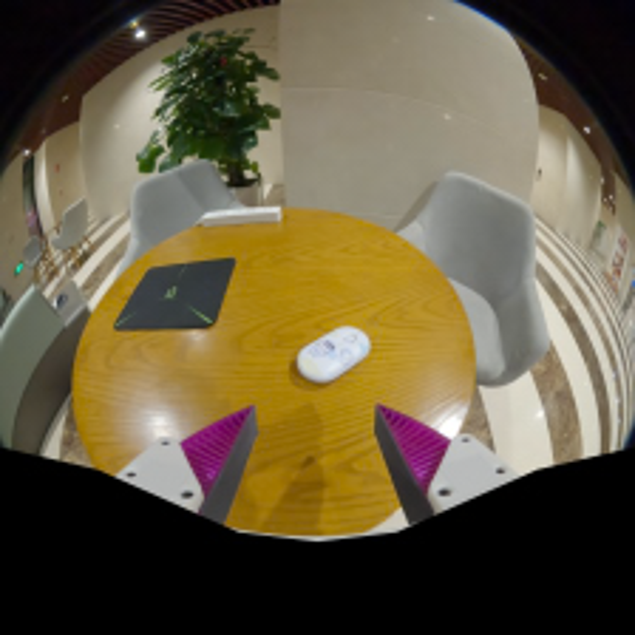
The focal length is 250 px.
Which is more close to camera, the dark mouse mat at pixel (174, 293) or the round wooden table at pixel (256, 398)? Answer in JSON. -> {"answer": "round wooden table"}
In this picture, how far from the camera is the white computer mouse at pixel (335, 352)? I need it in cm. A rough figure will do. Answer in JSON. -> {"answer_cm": 31}
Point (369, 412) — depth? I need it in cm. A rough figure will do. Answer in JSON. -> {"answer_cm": 28}
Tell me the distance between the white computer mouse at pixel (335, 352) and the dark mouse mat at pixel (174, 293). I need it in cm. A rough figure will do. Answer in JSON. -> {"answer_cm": 34}
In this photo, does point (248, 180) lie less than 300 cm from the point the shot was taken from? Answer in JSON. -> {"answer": true}
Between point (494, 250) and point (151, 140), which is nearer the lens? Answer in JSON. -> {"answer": "point (494, 250)"}
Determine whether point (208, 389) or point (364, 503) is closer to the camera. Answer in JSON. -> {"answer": "point (364, 503)"}
